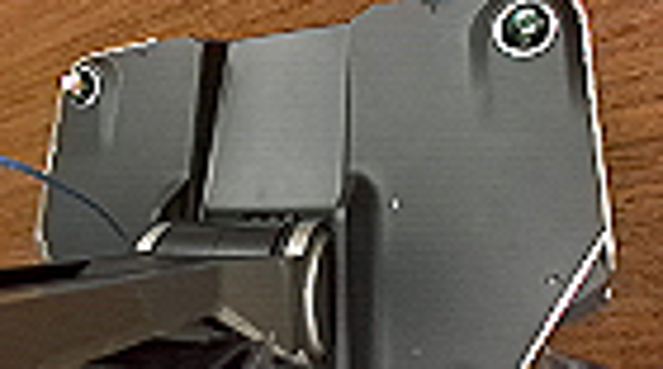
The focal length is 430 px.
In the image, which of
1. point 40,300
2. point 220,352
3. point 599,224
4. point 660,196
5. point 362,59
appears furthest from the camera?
point 660,196

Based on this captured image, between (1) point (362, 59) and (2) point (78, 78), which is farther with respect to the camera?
(2) point (78, 78)

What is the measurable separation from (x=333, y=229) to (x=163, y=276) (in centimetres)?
19.0

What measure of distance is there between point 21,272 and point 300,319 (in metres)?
0.19

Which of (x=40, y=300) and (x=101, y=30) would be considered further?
(x=101, y=30)

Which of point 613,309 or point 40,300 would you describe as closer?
point 40,300

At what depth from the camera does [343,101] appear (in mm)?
485

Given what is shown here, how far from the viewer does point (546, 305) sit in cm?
37.0

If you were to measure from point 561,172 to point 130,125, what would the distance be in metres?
0.49

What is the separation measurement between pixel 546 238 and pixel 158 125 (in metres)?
0.45

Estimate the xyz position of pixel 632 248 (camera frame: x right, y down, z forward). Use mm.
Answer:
(406, 87, 569)

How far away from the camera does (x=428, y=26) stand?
43.1cm

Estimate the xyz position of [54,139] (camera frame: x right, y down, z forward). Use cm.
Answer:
(-37.4, -6.1, 58.4)

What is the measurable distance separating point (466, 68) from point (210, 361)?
374mm

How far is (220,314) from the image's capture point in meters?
0.27

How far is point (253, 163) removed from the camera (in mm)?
510

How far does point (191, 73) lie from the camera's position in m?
0.53

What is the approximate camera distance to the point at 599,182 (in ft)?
1.20

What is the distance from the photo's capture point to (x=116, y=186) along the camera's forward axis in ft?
1.77

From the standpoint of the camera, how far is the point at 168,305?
21.9cm

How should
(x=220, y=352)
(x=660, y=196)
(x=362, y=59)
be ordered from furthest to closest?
(x=660, y=196) → (x=362, y=59) → (x=220, y=352)

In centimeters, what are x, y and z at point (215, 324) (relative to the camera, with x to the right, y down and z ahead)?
(-7.3, 8.8, 27.3)

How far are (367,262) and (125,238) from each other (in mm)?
303
